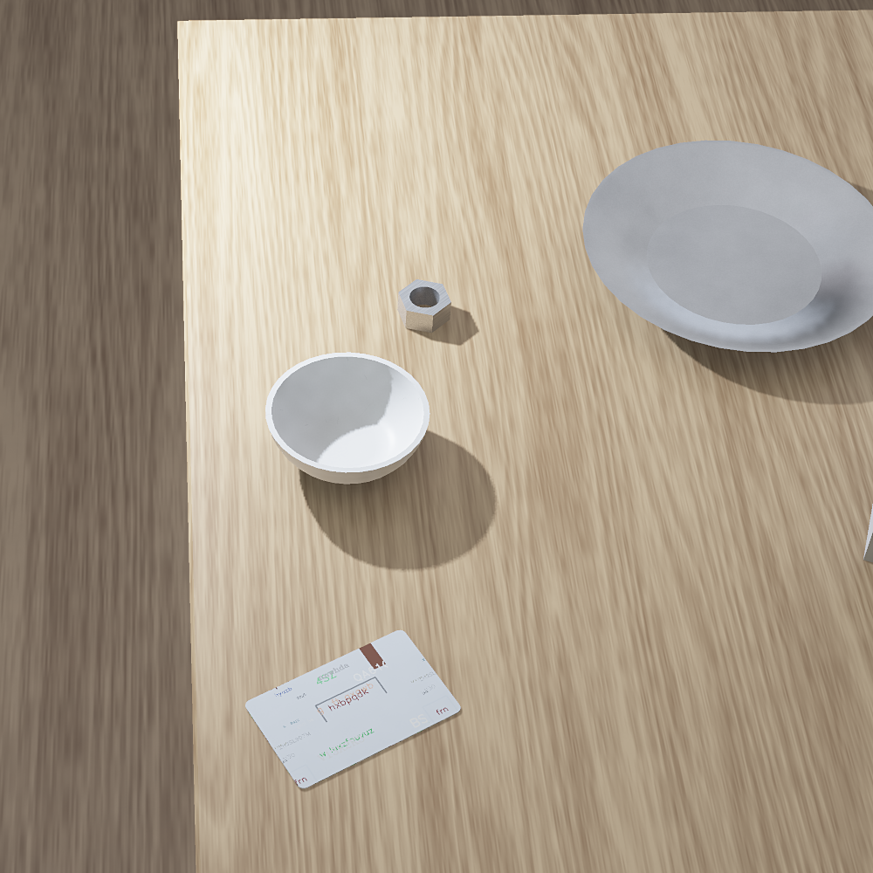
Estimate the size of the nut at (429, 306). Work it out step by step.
Real size ~ 2.8 cm
Edges: (398, 303), (449, 308)
Size in the image = sqrt((449 - 398)**2 + (308 - 303)**2) = 51 px
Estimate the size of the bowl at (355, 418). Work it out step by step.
Real size ~ 8.2 cm
Edges: (266, 418), (429, 418)
Size in the image = 429 - 266 = 163 px
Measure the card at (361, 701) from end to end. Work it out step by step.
Real size ~ 8.5 cm
Edges: (272, 747), (430, 667)
Size in the image = sqrt((430 - 272)**2 + (747 - 667)**2) = 177 px
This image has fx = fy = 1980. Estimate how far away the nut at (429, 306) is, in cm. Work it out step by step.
Distance from the camera = focal length * real size / size in the image = 1980 * 2.8 / 51 = 108.7 cm
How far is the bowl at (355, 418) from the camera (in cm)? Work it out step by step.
Distance from the camera = focal length * real size / size in the image = 1980 * 8.2 / 163 = 99.6 cm
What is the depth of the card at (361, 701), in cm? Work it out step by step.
Distance from the camera = focal length * real size / size in the image = 1980 * 8.5 / 177 = 95.1 cm
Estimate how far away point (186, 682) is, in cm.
169.9
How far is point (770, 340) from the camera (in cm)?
107.1
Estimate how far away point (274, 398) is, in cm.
100.5
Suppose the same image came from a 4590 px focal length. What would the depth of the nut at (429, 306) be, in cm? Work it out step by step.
Distance from the camera = focal length * real size / size in the image = 4590 * 2.8 / 51 = 252.0 cm
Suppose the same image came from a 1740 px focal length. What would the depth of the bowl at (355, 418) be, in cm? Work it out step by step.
Distance from the camera = focal length * real size / size in the image = 1740 * 8.2 / 163 = 87.5 cm
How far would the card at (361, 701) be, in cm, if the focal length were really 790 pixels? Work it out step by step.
Distance from the camera = focal length * real size / size in the image = 790 * 8.5 / 177 = 37.9 cm
